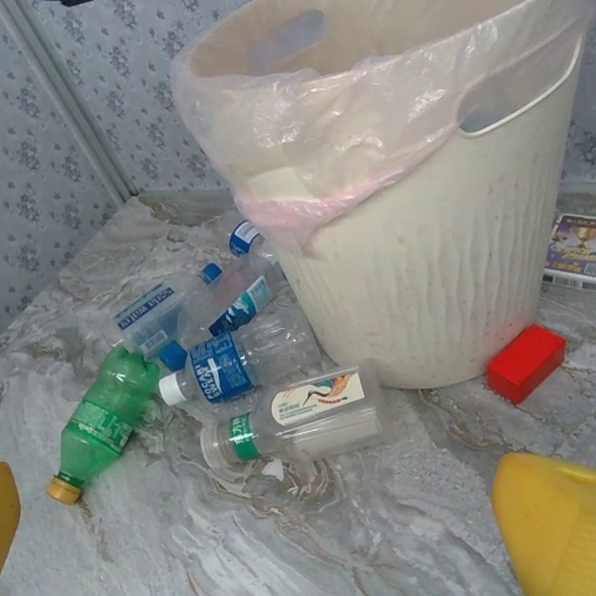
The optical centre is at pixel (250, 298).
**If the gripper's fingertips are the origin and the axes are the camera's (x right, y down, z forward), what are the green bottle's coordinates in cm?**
-14.2, 8.1, 38.2

